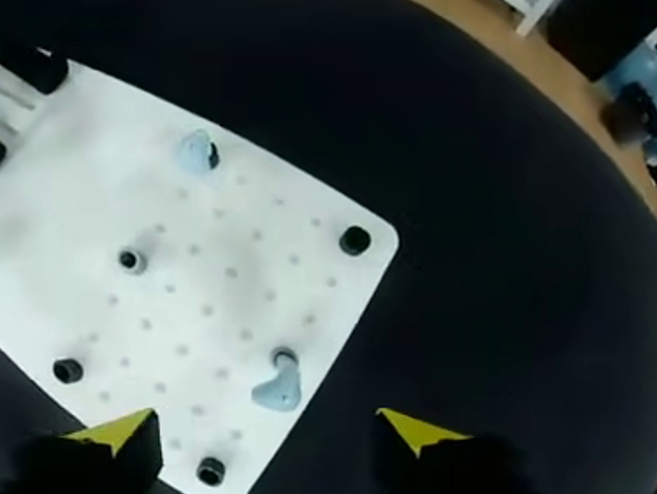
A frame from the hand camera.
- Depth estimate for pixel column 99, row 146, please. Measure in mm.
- 165 millimeters
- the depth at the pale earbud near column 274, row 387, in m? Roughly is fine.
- 0.13 meters
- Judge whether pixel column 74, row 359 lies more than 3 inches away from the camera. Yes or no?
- yes
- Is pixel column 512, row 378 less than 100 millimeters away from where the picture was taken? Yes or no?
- no
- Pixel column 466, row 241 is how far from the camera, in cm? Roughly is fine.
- 19 centimeters
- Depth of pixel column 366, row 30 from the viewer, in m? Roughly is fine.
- 0.22 meters
